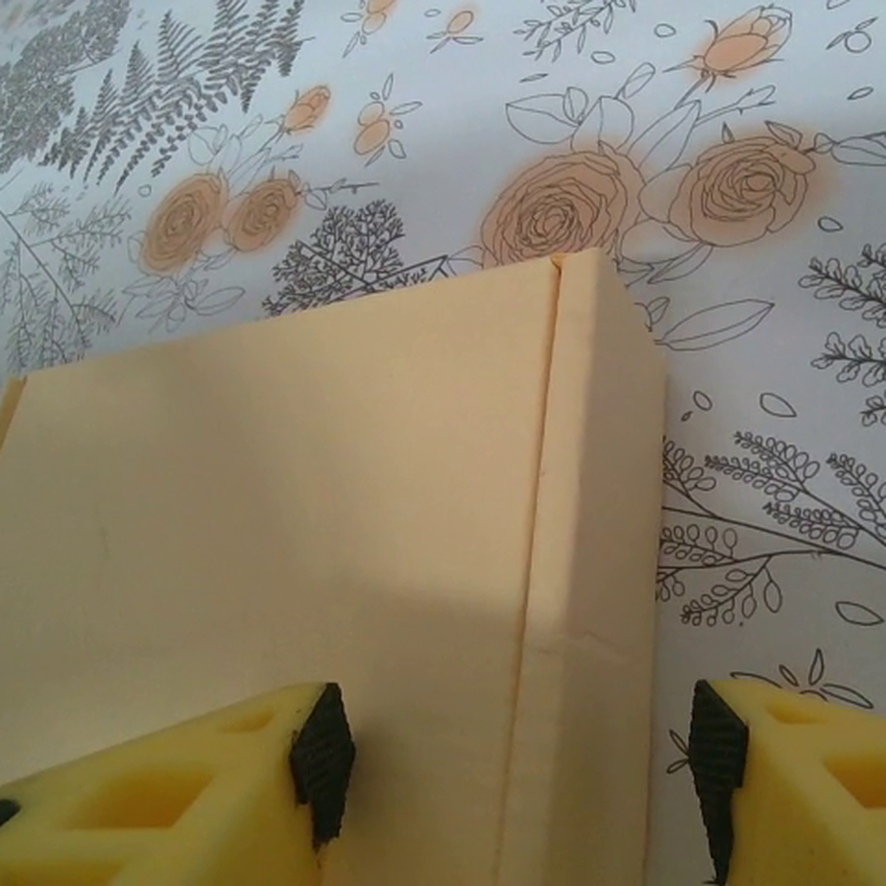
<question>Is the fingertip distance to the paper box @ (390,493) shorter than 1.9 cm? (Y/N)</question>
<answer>N.</answer>
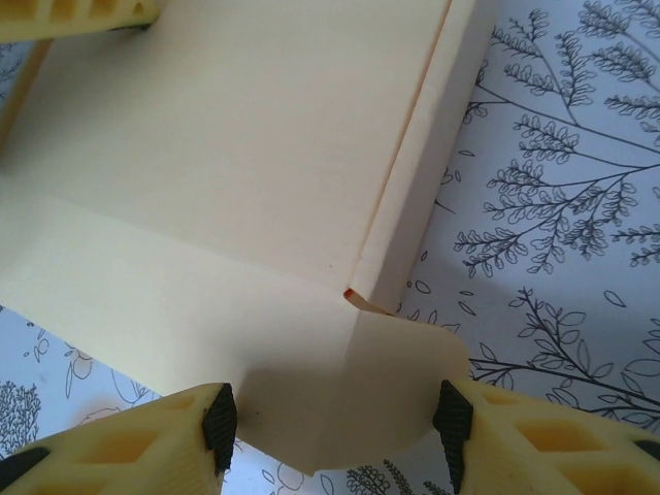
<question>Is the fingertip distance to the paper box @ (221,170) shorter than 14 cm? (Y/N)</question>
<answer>Y.</answer>
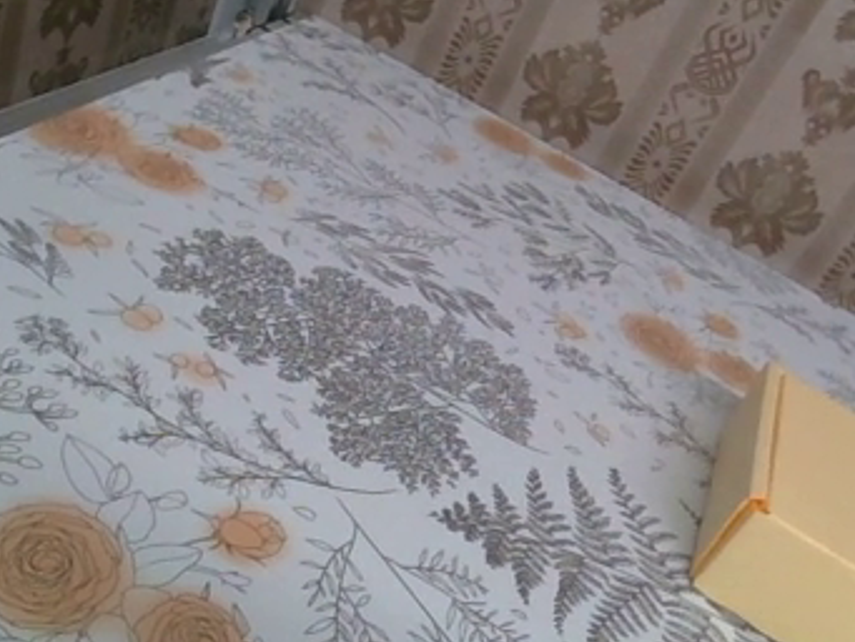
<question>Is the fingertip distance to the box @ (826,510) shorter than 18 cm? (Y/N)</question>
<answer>N.</answer>
